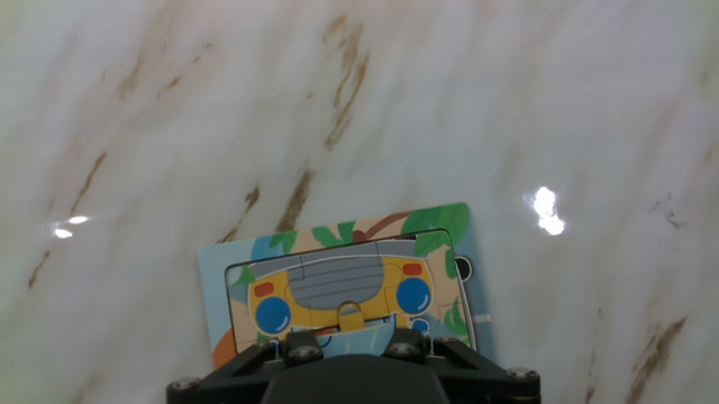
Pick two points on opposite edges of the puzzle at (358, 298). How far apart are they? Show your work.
Real span ≈ 14.5 cm
Edge pixels: (208, 322), (479, 279)
Span in pixels = √((479 − 208)² + (322 − 279)²) = 274 px
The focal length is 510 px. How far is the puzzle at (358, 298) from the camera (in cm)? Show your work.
Distance from the camera = focal length × real span / span in pixels = 510 × 14.5 / 274 = 27.0 cm
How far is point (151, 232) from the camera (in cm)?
27.2
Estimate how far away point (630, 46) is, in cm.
28.5
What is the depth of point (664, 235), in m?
0.279
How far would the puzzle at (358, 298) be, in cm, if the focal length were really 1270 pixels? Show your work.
Distance from the camera = focal length × real span / span in pixels = 1270 × 14.5 / 274 = 67.2 cm
